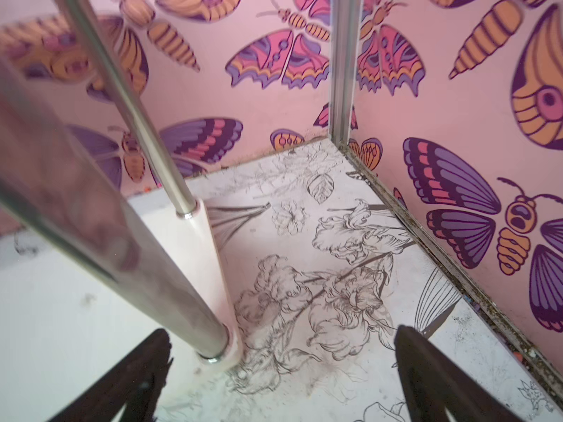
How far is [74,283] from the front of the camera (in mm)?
245

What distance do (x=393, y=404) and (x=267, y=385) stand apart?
11.3cm

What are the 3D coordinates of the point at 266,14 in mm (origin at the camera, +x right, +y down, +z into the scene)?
(-22, -281, 359)

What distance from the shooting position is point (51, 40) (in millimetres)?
309

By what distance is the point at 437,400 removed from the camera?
2.94 inches

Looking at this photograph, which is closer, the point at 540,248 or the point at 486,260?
the point at 540,248

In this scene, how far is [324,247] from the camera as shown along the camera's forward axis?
0.32 m

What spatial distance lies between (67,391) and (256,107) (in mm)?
420

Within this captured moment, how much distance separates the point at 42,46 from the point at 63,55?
21mm

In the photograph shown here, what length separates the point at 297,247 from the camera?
326 mm

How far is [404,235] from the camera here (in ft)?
1.04

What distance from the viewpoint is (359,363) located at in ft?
0.76

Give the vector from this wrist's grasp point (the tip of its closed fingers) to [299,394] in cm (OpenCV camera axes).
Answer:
(1.5, 11.0, 12.7)

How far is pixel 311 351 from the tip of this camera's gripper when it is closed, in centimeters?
17.3

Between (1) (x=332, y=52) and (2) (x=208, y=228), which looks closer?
(2) (x=208, y=228)

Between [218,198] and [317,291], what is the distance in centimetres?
22.2

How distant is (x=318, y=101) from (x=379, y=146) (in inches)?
5.90

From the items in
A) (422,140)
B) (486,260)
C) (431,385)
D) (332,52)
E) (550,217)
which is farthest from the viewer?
(332,52)

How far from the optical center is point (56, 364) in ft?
0.64

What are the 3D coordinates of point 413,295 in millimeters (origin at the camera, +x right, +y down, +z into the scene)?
(149, 88, 267)

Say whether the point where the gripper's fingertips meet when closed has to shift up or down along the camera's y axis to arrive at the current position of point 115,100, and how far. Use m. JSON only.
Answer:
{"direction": "up", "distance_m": 0.141}

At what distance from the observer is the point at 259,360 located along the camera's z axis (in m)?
0.24

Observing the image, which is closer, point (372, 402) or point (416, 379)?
point (416, 379)

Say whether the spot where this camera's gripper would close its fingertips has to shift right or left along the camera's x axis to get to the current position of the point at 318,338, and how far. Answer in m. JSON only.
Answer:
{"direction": "right", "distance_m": 0.038}

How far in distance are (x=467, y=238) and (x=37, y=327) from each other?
46.4 cm

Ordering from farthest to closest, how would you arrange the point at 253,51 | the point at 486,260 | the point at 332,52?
the point at 332,52
the point at 253,51
the point at 486,260

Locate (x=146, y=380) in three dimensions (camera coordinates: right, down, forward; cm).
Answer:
(-4.6, 5.3, 8.1)
